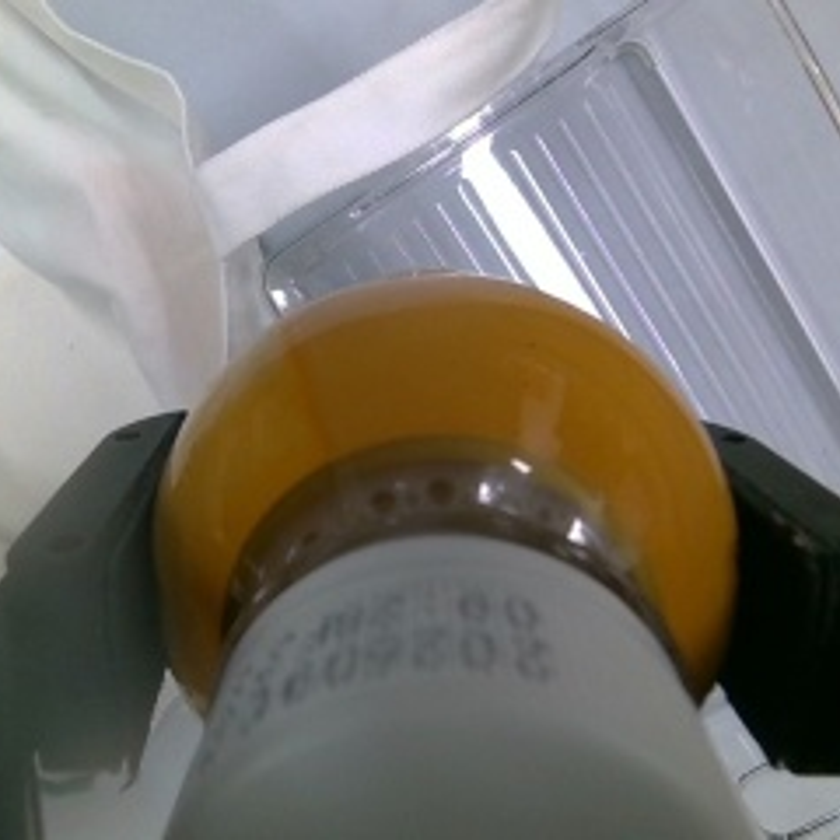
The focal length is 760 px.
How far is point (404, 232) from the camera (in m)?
0.29
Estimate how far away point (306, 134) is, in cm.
19.6
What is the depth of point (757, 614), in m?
0.08
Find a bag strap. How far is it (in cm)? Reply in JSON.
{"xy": [344, 134], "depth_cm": 19.6}
